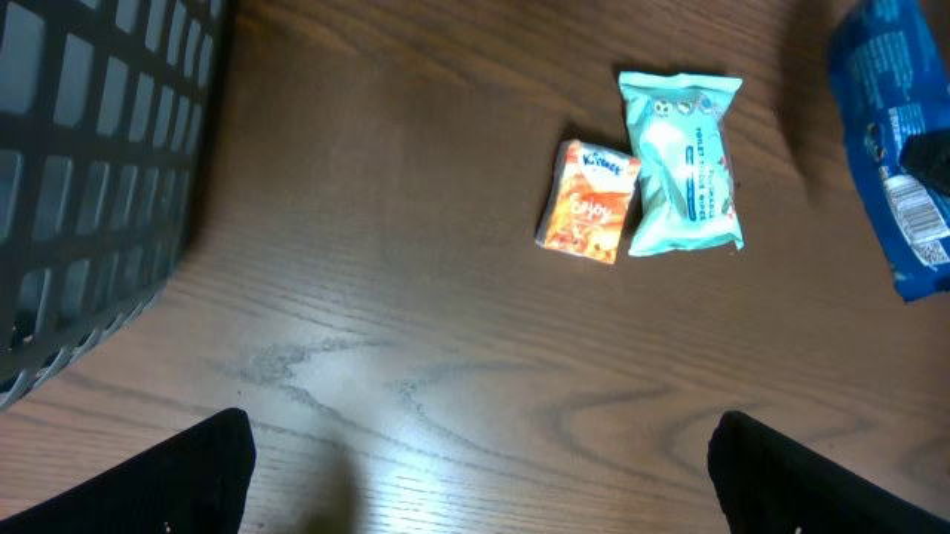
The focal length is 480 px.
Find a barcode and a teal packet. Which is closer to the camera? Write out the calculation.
Barcode: at (922, 221), depth ≈ 26.2 cm
Teal packet: at (677, 104), depth ≈ 31.0 cm
Comparison: 26.2 < 31.0
Answer: barcode
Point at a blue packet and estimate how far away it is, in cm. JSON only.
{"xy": [885, 66], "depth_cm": 26.7}
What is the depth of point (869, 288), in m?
0.393
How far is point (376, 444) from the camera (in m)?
0.342
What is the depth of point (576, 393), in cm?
36.2
